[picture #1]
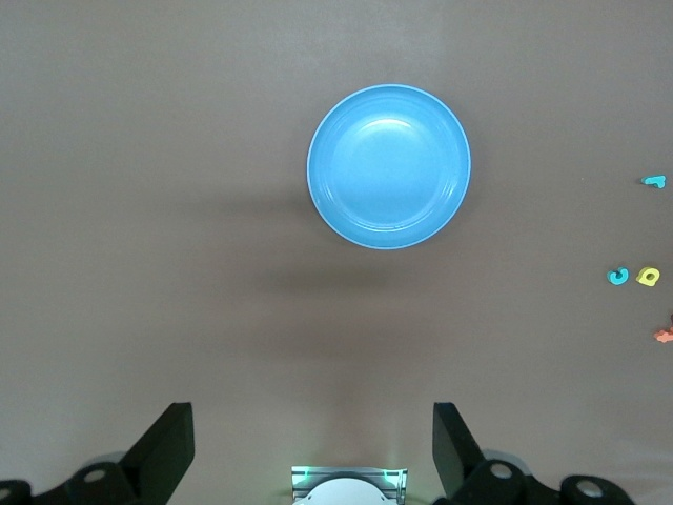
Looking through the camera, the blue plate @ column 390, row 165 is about 50.7 centimeters away.
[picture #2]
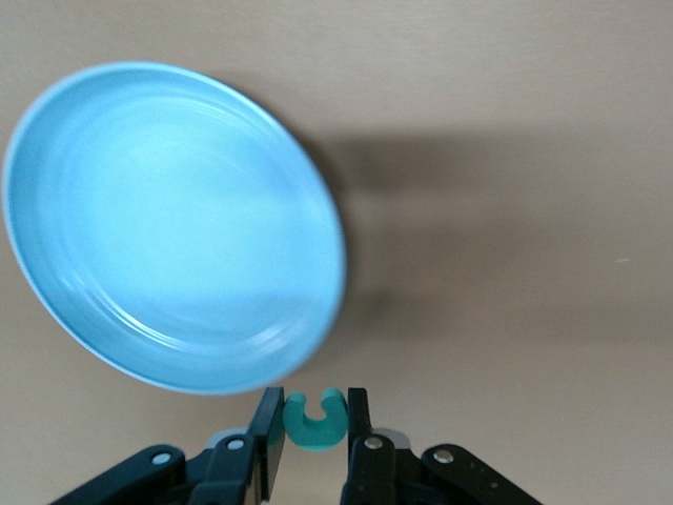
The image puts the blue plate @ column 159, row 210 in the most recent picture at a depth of 24.1 centimeters.
